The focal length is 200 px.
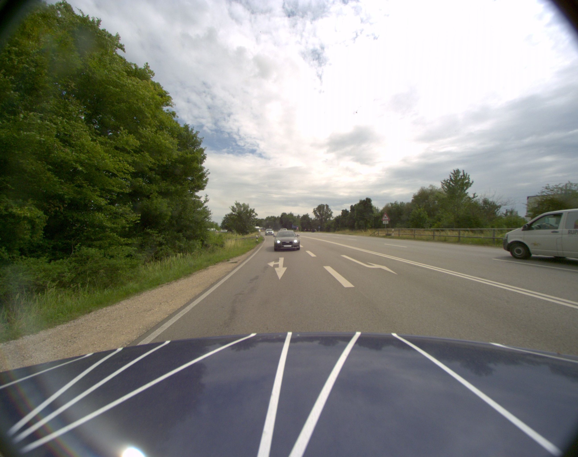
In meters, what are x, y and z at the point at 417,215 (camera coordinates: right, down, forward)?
(24.16, -2.84, 38.61)

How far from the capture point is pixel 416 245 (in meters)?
16.7

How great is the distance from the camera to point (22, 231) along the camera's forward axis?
519cm

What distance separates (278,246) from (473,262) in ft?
33.4

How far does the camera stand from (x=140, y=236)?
34.0 ft

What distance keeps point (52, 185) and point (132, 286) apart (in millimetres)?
3442

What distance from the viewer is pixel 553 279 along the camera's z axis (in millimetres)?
5812

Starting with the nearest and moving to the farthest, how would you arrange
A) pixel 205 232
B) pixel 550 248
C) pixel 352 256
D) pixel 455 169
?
pixel 550 248
pixel 352 256
pixel 205 232
pixel 455 169

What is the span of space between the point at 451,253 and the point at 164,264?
49.7 ft

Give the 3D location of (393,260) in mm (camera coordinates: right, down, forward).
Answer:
(4971, 1437, 9811)

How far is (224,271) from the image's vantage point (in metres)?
8.88

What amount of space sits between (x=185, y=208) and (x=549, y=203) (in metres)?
27.3

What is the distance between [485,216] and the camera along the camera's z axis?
1000 inches

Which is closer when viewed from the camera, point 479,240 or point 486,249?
point 486,249

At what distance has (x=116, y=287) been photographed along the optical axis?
689cm

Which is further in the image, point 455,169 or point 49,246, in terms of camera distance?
point 455,169

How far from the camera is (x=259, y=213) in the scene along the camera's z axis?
44398 millimetres

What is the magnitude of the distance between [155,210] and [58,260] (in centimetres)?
353

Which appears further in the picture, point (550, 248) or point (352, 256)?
point (352, 256)

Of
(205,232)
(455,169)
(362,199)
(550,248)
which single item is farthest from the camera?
(362,199)

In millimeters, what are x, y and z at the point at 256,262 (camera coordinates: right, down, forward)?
(-1741, 1646, 10505)

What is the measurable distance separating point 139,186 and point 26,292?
493 centimetres

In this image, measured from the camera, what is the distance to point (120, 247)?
27.1 ft
